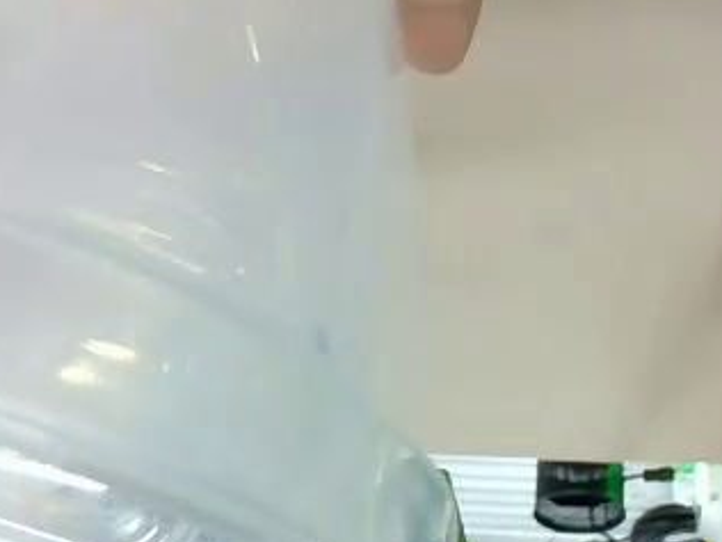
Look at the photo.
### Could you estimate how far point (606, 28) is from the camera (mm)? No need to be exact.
Approximately 283 mm.

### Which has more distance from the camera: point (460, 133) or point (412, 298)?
Point (412, 298).

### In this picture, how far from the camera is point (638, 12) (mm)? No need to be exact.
Approximately 275 mm.

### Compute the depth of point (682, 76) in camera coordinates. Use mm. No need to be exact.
Approximately 291 mm.

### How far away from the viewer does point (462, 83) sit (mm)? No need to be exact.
Approximately 313 mm.

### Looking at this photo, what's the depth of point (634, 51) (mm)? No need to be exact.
Approximately 288 mm.

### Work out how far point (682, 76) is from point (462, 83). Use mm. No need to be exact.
Approximately 84 mm.

